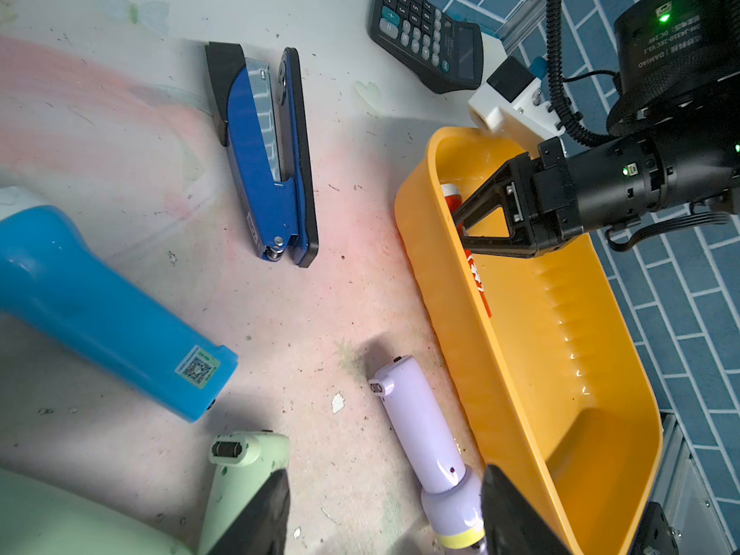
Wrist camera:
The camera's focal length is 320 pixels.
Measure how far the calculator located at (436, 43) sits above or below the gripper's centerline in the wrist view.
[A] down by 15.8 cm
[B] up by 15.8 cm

[B] up by 15.8 cm

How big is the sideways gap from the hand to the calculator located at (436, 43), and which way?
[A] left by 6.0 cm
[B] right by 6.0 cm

[B] right by 6.0 cm

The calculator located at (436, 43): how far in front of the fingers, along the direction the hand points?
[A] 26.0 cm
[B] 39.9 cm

[B] 39.9 cm

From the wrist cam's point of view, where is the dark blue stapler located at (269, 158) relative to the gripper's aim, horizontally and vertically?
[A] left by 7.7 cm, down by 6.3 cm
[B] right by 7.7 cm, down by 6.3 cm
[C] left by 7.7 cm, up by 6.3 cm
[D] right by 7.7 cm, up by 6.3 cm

[C] left by 7.7 cm, up by 6.3 cm

